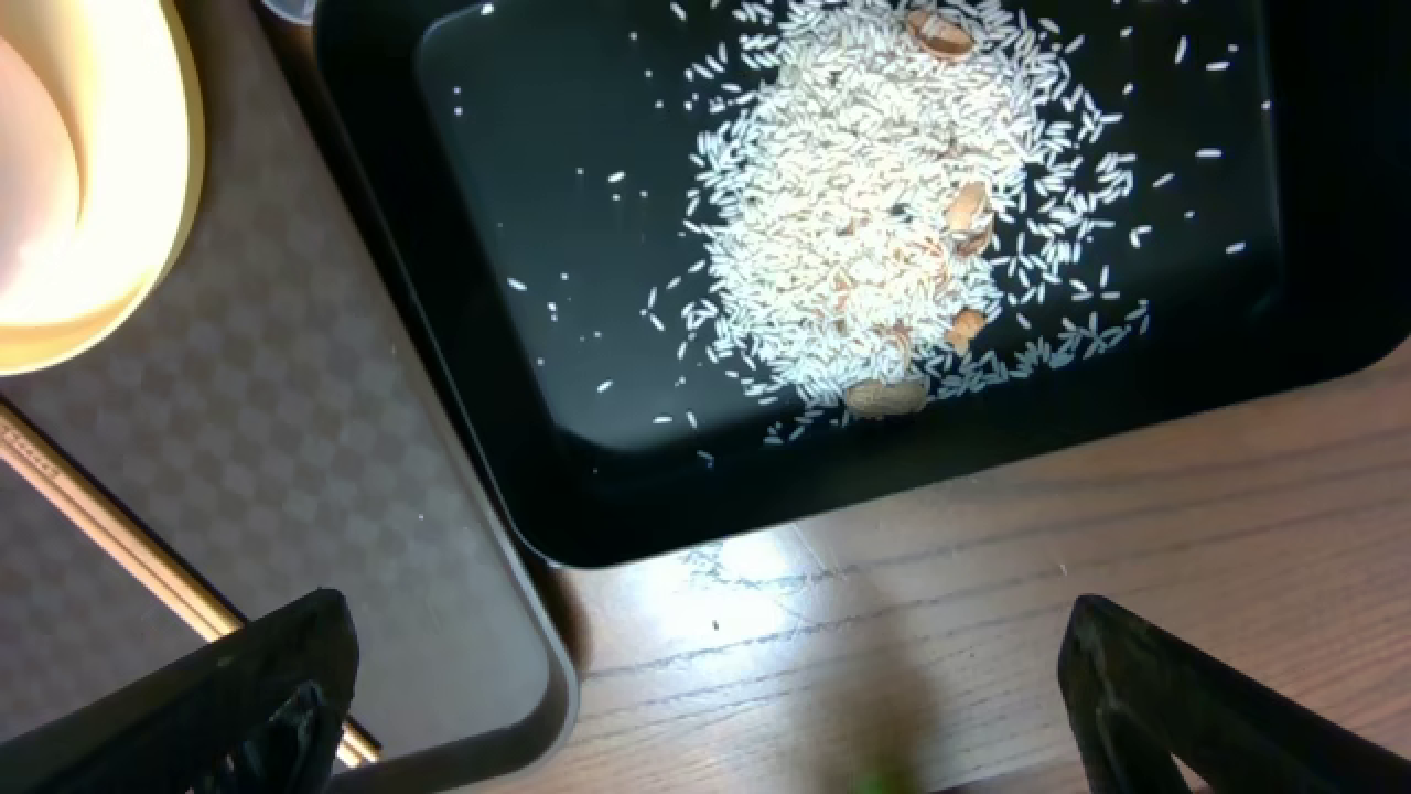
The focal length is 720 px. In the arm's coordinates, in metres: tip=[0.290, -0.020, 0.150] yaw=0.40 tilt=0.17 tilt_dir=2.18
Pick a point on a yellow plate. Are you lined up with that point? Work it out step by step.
Yellow plate: pixel (104, 47)
Going straight down, the gripper lands at: (717, 372)
Gap right in the image ≈ -0.195 m
Gap up in the image ≈ 0.105 m
Image right, in the arm's axes = (cos(yaw), sin(yaw)) = (cos(0.40), sin(0.40)) = (0.921, 0.389)
Image up, in the arm's axes = (-sin(yaw), cos(yaw)) = (-0.389, 0.921)
Move = gap right * image right + gap up * image up = -0.195 * (0.921, 0.389) + 0.105 * (-0.389, 0.921) = (-0.220, 0.021) m
Target = tip + move = (0.290, -0.020) + (-0.220, 0.021) = (0.070, 0.001) m
Distance to move = sqrt((-0.220)^2 + 0.021^2) = 0.221 m
Lined up (within 0.02 m)? 0.221 >= 0.02, so no
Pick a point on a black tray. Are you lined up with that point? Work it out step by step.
Black tray: pixel (1282, 316)
Going straight down, the gripper lands at: (717, 372)
Gap right in the image ≈ 0.187 m
Gap up in the image ≈ 0.024 m
Image right, in the arm's axes = (cos(yaw), sin(yaw)) = (cos(0.40), sin(0.40)) = (0.921, 0.389)
Image up, in the arm's axes = (-sin(yaw), cos(yaw)) = (-0.389, 0.921)
Move = gap right * image right + gap up * image up = 0.187 * (0.921, 0.389) + 0.024 * (-0.389, 0.921) = (0.163, 0.095) m
Target = tip + move = (0.290, -0.020) + (0.163, 0.095) = (0.453, 0.075) m
Distance to move = sqrt(0.163^2 + 0.095^2) = 0.189 m
Lined up (within 0.02 m)? 0.189 >= 0.02, so no
